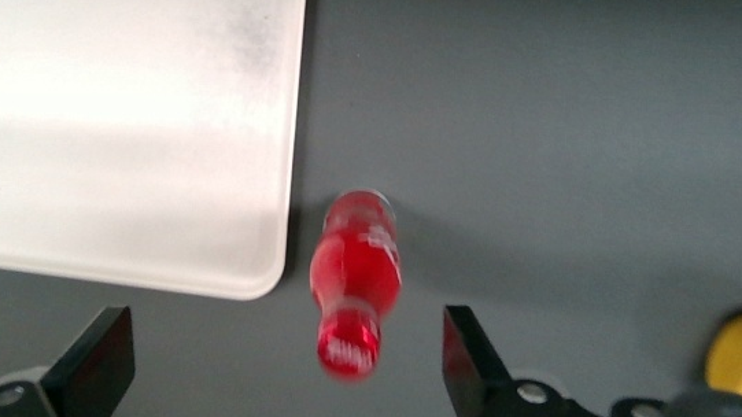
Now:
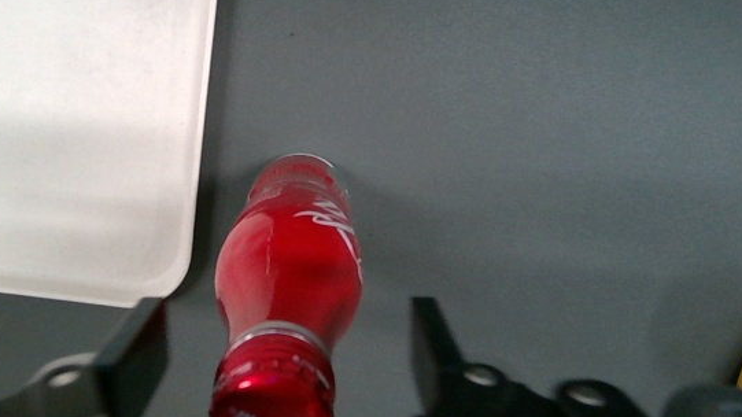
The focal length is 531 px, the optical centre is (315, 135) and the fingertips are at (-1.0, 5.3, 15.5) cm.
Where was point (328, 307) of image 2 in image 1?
[378, 296]
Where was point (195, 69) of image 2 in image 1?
[284, 132]
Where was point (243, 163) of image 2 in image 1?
[320, 195]
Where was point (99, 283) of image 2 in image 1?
[221, 281]
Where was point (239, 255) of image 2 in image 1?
[324, 263]
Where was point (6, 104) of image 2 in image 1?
[155, 158]
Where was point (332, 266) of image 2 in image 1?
[380, 271]
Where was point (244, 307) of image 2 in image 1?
[329, 294]
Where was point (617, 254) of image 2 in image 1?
[609, 260]
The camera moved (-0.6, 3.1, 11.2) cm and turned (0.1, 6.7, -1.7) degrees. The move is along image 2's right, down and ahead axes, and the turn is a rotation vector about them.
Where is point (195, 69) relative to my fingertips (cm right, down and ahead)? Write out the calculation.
Match in image 1: (284, 132)
Lens distortion: small
Corrected for the turn = (284, 132) rotated by (-0.1, -6.7, 1.7) degrees = (221, 131)
Parallax in y = 131 − 69 = 62 px
Pixels from centre = 131 − 135 = -4 px
Depth = (focal length × move down − pixels from centre × move ahead) / parallax = (531 × 3.1 − (-4) × 11.2) / 62 = (1646.1 − (-44.8)) / 62 = 1690.9 / 62 = 27.3 cm
Right of the camera = (x − centre x) × depth / focal length = (195 − 315) × 27.3 / 531 = -6.2 cm
Down from the camera = (y − centre y) × depth / focal length = (69 − 135) × 27.3 / 531 = -3.4 cm
From the fingertips = (right, down, depth) − fingertips = (-6.2, -3.4, 27.3) − (-1.0, 5.3, 15.5) = (-5.2, -8.7, 11.8) cm
Would the fingertips close on that exact spot? no
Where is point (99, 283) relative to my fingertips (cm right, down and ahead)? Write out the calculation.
Match in image 1: (221, 281)
Lens distortion: small
Corrected for the turn = (221, 281) rotated by (-0.1, -6.7, 1.7) degrees = (151, 282)
Parallax in x = 151 − 99 = 52 px
Pixels from centre = 151 − 315 = -164 px
Depth = (focal length × move right − pixels from centre × move ahead) / parallax = (531 × (-0.6) − (-164) × 11.2) / 52 = (-318.6 − (-1836.8)) / 52 = 1518.2 / 52 = 29.2 cm
Right of the camera = (x − centre x) × depth / focal length = (99 − 315) × 29.2 / 531 = -11.9 cm
Down from the camera = (y − centre y) × depth / focal length = (283 − 135) × 29.2 / 531 = 8.1 cm
From the fingertips = (right, down, depth) − fingertips = (-11.9, 8.1, 29.2) − (-1.0, 5.3, 15.5) = (-10.9, 2.8, 13.7) cm
Would the fingertips close on that exact spot? no
